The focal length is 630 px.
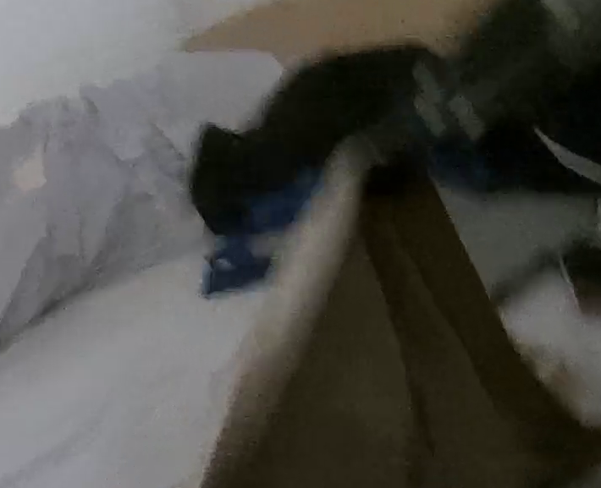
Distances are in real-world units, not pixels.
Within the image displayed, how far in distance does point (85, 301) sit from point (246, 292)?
0.831ft

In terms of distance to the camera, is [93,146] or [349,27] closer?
[93,146]

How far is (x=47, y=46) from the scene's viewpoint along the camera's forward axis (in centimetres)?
150.6

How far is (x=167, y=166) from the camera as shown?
3.282 feet

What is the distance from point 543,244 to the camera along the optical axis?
0.64 meters

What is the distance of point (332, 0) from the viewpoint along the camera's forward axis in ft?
4.37

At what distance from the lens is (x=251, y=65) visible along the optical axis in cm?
119.2

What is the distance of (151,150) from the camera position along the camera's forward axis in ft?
3.31

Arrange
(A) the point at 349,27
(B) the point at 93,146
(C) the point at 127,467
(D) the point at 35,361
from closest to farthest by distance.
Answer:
(C) the point at 127,467, (D) the point at 35,361, (B) the point at 93,146, (A) the point at 349,27

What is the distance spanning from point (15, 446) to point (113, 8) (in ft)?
4.61

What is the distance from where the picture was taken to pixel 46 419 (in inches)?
22.37

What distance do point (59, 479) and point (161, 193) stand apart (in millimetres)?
589

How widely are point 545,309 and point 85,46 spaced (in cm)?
142.3

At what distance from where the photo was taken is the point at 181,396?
53.3 centimetres

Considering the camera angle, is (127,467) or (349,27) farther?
(349,27)

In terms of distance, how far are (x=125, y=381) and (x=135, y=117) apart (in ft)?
1.87

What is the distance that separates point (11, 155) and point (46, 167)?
0.06 meters

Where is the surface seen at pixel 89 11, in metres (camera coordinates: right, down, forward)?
(-0.532, -0.652, 1.579)

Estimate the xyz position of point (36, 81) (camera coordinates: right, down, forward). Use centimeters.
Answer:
(-64.2, -43.8, 148.9)

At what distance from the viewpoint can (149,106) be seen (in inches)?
42.09

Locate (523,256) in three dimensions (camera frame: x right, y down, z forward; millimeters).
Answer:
(230, 5, 628)

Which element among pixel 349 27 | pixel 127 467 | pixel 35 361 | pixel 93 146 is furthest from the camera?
pixel 349 27
